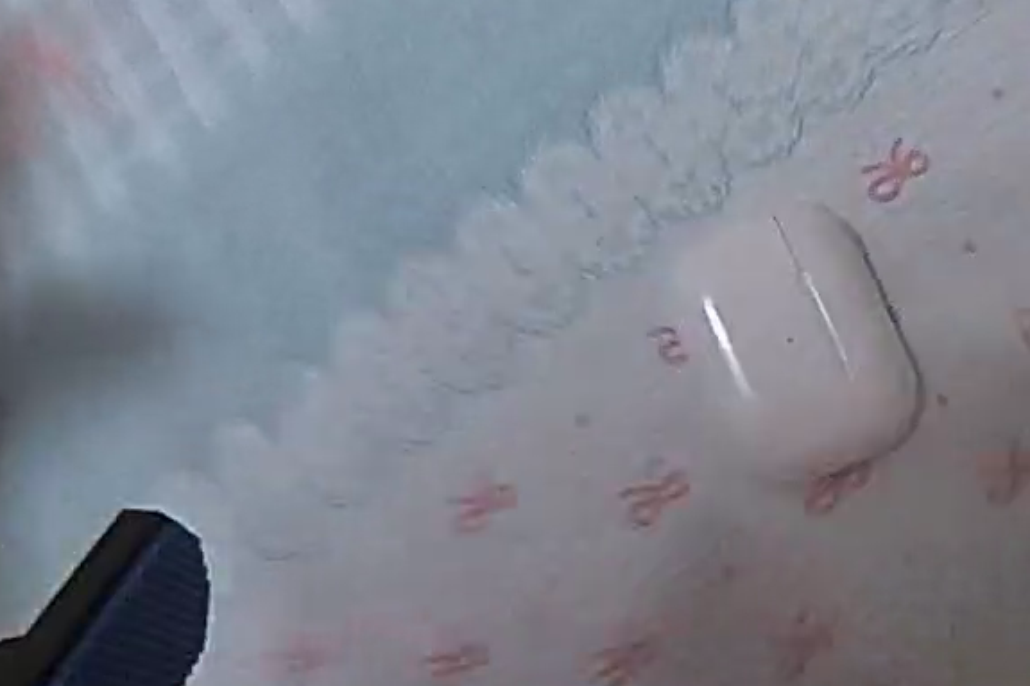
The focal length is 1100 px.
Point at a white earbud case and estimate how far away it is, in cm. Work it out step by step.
Location: (796, 335)
Edges: (749, 214), (850, 471)
Span in pixels = √((850 − 749)² + (471 − 214)²) = 276 px
True span ≈ 5.9 cm
Distance = focal length × true span ÷ span in pixels = 1100 × 5.9 ÷ 276 = 23.5 cm
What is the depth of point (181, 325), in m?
0.244
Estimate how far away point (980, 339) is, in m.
0.226
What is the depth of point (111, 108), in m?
0.258
